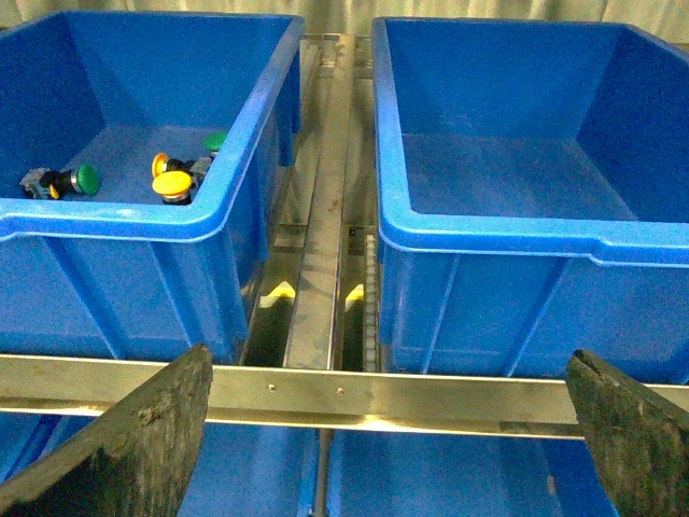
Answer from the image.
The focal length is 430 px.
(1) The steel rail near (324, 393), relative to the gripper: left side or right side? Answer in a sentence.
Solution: The steel rail near (324, 393) is positioned to the gripper's left.
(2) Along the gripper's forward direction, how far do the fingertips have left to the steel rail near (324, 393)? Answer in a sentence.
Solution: Along the tool axis, the steel rail near (324, 393) sits beyond the tool tip by 0.162 m.
